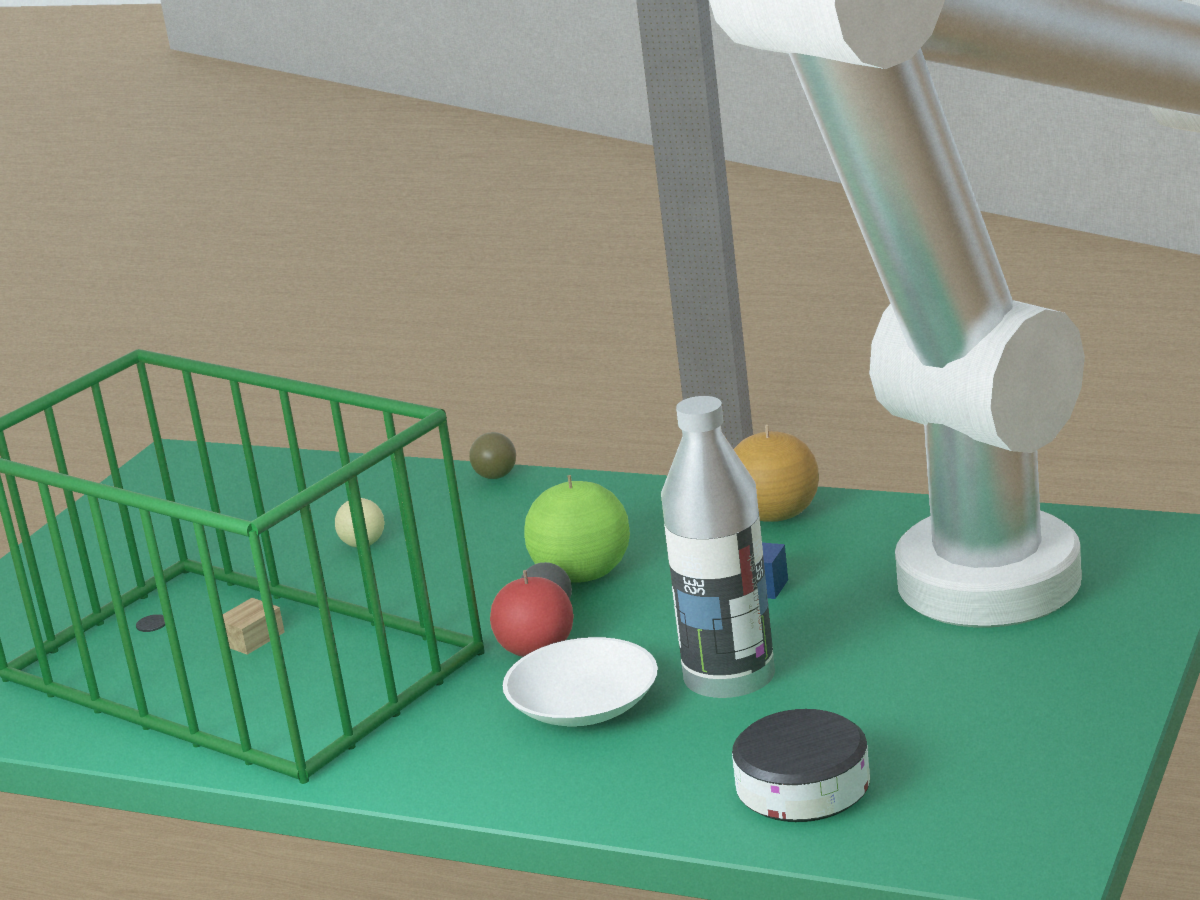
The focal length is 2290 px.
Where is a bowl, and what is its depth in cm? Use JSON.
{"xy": [580, 680], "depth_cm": 160.4}
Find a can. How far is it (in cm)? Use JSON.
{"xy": [801, 765], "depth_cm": 141.5}
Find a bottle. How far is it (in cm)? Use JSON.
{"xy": [716, 559], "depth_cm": 152.3}
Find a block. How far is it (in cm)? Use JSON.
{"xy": [249, 626], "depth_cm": 170.3}
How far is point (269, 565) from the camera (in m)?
1.772
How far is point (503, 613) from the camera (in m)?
1.626
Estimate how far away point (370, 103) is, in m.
5.764
